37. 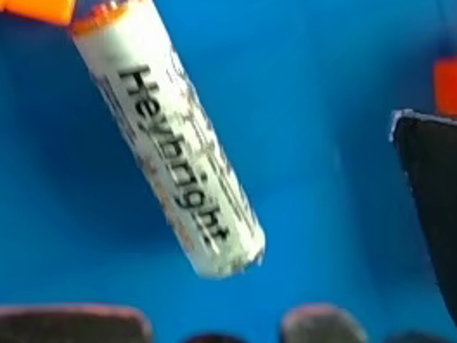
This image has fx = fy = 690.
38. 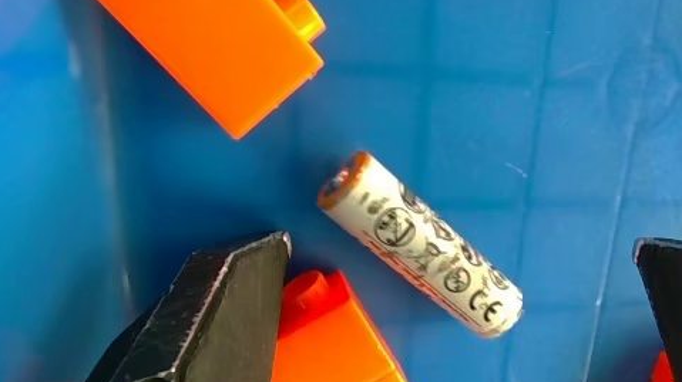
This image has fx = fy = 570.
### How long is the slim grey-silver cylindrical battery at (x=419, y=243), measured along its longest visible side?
4.9 centimetres

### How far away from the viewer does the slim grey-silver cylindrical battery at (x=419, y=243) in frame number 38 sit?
10.9 centimetres

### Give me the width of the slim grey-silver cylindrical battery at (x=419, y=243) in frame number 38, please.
1.3 centimetres

